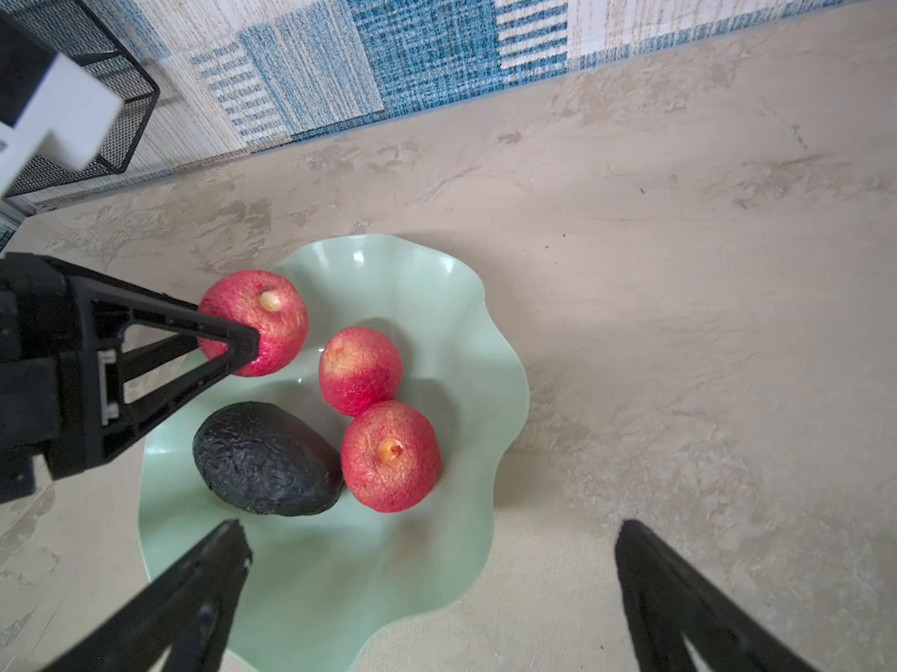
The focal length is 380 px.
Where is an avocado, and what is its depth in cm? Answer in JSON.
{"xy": [267, 463], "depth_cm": 21.0}
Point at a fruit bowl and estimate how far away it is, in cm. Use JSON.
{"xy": [353, 568], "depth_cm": 20.6}
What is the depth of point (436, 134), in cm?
39.3
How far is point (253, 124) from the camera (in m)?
0.483
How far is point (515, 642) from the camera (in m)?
0.189
